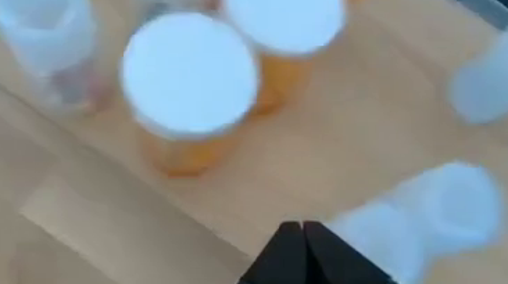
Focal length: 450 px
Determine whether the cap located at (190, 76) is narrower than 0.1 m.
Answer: Yes.
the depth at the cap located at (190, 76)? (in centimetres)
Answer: Around 14.6 cm.
